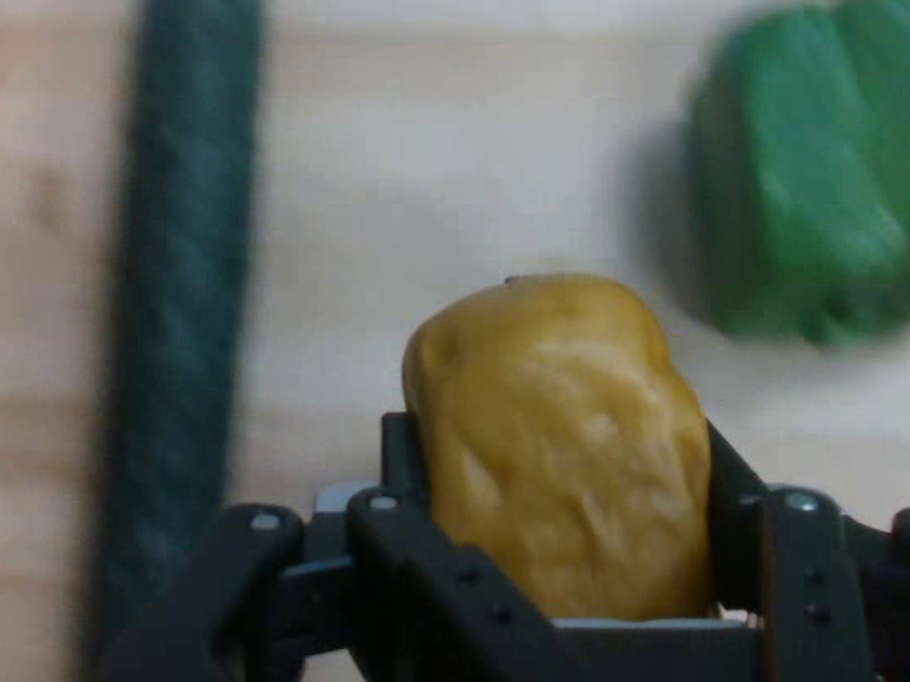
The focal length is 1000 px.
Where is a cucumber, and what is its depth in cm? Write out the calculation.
Position in the image: (181, 286)
Edge pixels: (116, 274), (247, 284)
Span in pixels = sqrt((247 - 116)^2 + (284 - 274)^2) = 131 px
Physical span: about 3.5 cm
Depth = focal length * physical span / span in pixels = 1000 * 3.5 / 131 = 26.7 cm
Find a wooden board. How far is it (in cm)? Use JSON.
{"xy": [412, 135], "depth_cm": 30.1}
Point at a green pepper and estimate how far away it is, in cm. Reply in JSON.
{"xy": [802, 185], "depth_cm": 22.8}
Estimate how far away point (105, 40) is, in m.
0.314
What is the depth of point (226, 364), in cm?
26.4
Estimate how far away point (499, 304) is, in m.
0.167
